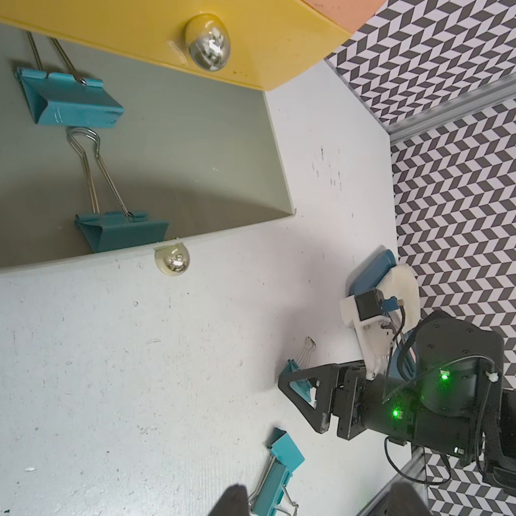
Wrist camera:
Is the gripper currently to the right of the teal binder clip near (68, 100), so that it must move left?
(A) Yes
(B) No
(A)
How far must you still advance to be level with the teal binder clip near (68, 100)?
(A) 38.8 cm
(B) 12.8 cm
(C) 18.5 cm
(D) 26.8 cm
(C)
